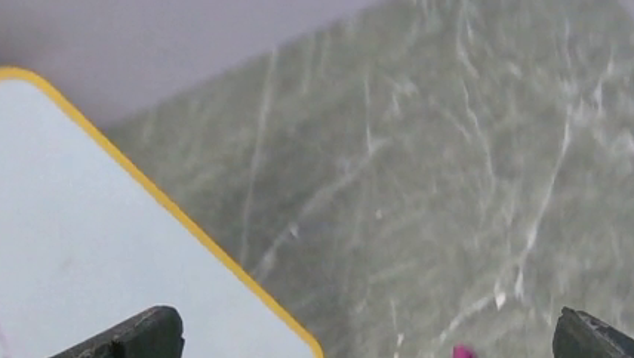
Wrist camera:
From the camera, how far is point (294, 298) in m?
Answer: Approximately 0.518 m
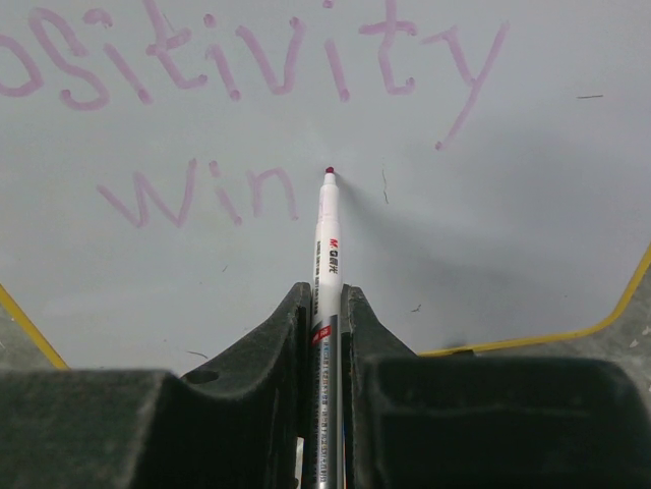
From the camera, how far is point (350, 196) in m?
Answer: Approximately 0.201 m
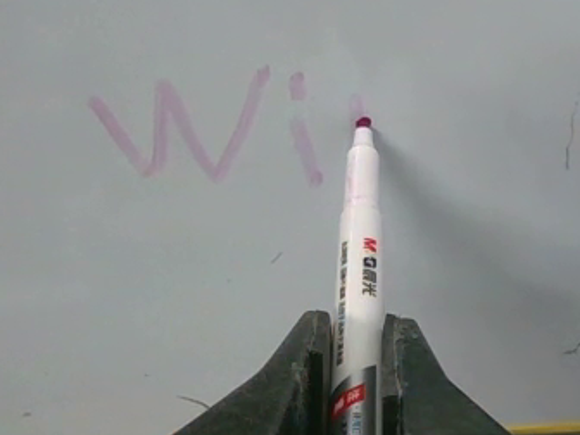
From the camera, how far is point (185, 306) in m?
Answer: Approximately 0.231 m
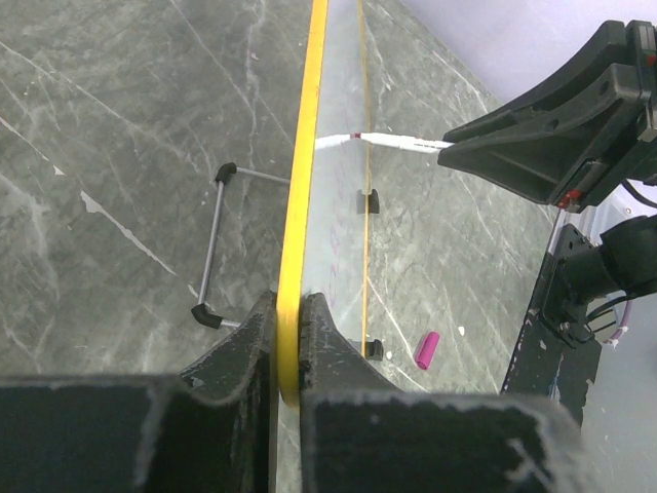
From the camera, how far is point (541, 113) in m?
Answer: Approximately 0.287 m
